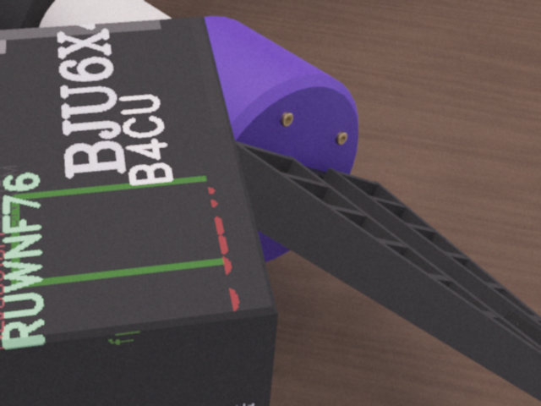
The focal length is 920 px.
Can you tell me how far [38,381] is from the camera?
0.13 metres

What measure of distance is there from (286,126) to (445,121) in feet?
0.60

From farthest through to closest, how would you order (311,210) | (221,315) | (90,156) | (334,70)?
1. (334,70)
2. (311,210)
3. (90,156)
4. (221,315)

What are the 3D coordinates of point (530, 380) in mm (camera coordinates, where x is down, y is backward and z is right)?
(47, -246, 70)

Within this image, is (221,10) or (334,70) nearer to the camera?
(334,70)

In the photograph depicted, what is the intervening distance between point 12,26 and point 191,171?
0.853ft

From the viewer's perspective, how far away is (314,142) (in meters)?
0.33

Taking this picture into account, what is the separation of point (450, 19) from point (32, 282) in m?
0.45

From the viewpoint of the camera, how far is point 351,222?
26.8cm

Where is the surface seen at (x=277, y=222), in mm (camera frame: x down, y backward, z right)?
(6, -277, 2)

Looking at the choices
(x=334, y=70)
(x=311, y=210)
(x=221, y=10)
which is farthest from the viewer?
(x=221, y=10)

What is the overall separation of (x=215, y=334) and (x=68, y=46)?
69mm

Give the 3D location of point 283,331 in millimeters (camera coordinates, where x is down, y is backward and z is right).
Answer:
(52, -375, 5)

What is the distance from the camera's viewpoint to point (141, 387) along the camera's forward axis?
0.455ft

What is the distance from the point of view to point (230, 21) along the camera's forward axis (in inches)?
13.47

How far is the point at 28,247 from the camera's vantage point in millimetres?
137

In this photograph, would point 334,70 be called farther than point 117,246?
Yes

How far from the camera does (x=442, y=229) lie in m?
0.42

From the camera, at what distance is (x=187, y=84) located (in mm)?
166

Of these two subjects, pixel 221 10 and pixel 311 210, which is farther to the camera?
pixel 221 10

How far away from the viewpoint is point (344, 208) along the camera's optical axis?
28.2cm

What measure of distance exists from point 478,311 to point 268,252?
108 mm

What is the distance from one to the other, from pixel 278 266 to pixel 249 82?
0.12 m
